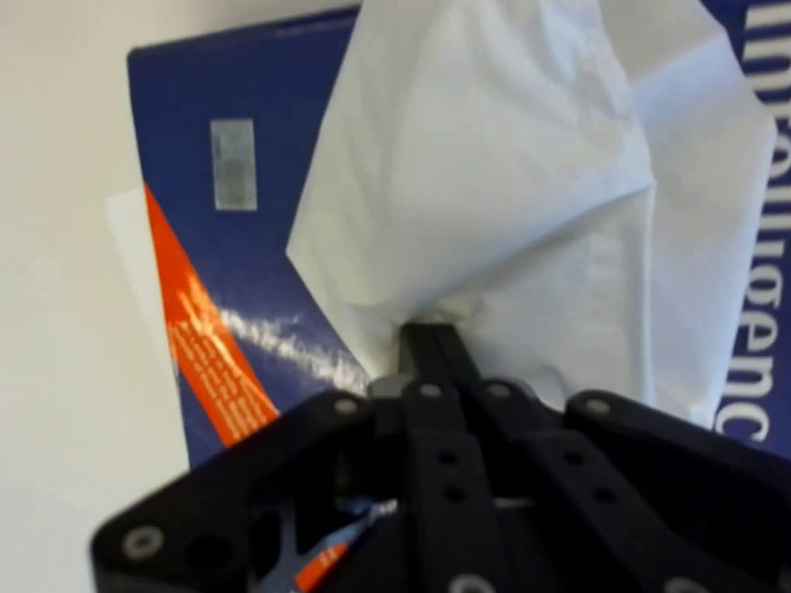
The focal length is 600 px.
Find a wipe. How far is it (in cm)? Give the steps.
Position in the image: (486, 221)
Edge pixels: (316, 150), (753, 227)
Apparent span = sqrt((753 - 316)**2 + (227 - 150)**2) = 444 px
Actual span ~ 10.7 cm
Depth = focal length * actual span / apparent span = 600 * 10.7 / 444 = 14.5 cm
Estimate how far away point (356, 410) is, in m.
0.119
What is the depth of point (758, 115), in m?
0.135
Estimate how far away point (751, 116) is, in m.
0.135
